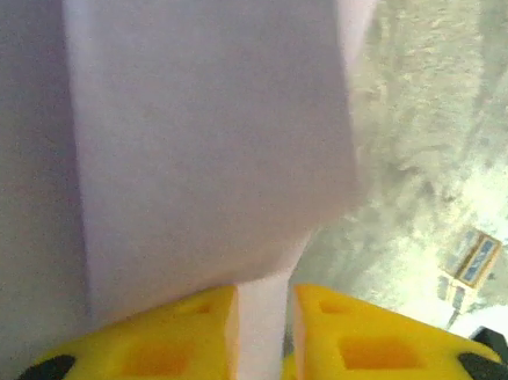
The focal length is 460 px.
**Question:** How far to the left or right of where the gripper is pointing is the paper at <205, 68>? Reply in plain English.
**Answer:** The left/right displacement of the paper at <205, 68> relative to the tool tip is 0.9 centimeters to the left.

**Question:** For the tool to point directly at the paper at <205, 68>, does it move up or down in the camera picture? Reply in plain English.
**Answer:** To face the paper at <205, 68> head-on, the arm should shift in its camera frame up.

